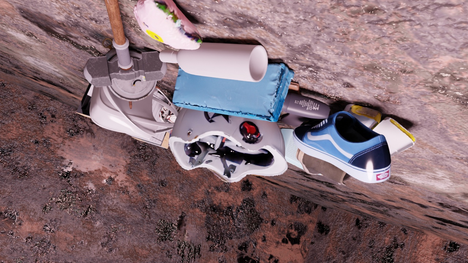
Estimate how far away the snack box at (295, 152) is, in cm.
91.7
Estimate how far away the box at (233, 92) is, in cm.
57.2
